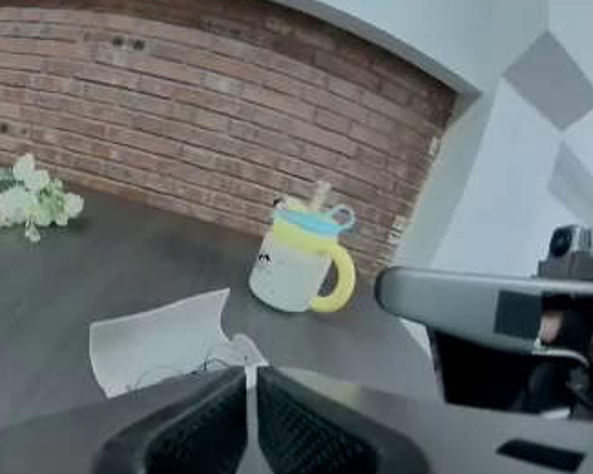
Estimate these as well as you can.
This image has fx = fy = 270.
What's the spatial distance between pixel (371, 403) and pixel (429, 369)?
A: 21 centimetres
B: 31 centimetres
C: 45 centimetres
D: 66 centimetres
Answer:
C
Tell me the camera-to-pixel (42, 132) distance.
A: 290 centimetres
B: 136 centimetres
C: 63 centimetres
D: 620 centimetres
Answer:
C
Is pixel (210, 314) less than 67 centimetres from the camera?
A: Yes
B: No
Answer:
A
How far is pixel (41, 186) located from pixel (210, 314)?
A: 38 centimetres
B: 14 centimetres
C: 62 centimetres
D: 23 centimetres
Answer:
A
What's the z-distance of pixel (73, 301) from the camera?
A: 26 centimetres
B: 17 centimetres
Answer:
A
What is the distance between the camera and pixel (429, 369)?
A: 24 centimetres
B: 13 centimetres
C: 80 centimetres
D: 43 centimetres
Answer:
D
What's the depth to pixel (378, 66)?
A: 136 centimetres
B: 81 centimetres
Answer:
B
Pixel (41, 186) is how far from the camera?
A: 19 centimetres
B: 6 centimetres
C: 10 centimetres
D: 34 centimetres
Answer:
D
